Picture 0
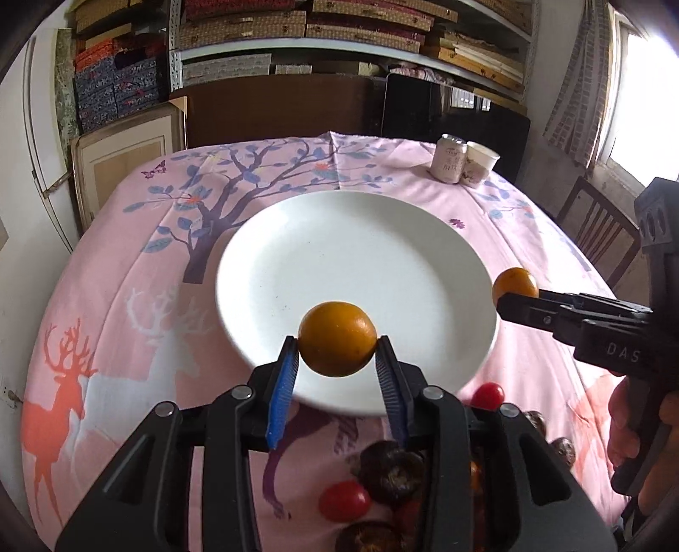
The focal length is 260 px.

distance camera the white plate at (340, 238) 29.1 centimeters
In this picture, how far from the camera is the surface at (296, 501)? 12.3 centimeters
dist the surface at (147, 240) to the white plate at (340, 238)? 24.9 centimeters
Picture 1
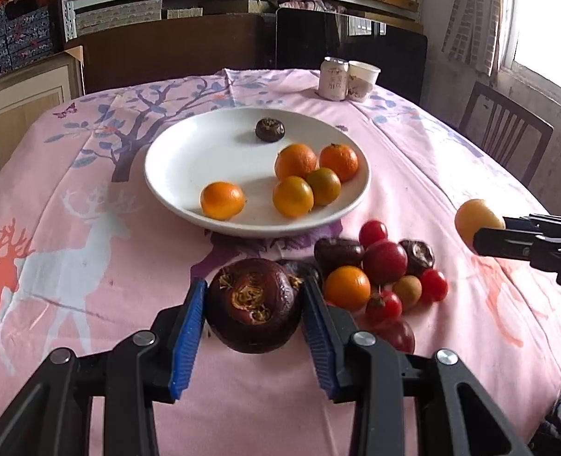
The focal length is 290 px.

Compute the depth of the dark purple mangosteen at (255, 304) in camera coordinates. 10.6 centimeters
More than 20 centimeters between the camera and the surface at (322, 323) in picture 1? No
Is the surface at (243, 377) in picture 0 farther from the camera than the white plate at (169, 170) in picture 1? No
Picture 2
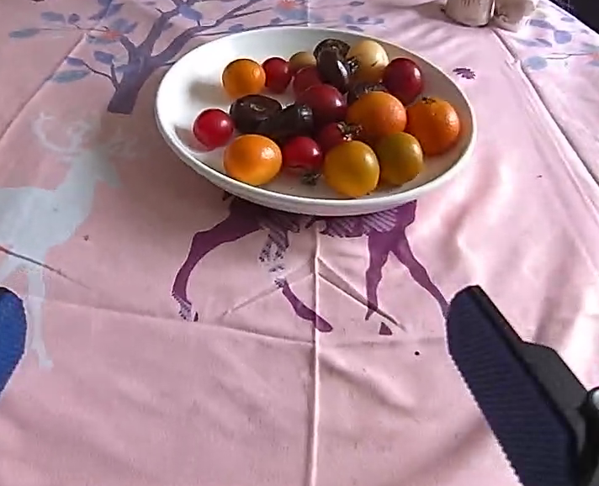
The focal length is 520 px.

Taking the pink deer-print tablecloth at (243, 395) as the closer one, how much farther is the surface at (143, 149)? 13.2 centimeters
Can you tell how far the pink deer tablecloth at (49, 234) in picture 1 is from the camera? 22.3 centimeters
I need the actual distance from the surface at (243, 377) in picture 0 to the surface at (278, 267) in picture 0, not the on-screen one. 11.2 centimeters
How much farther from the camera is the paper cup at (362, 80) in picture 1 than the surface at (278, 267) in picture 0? 29.7 centimeters
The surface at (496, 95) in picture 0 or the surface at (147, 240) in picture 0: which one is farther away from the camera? The surface at (496, 95) in picture 0
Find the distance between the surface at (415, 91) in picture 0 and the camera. 89.1 centimeters
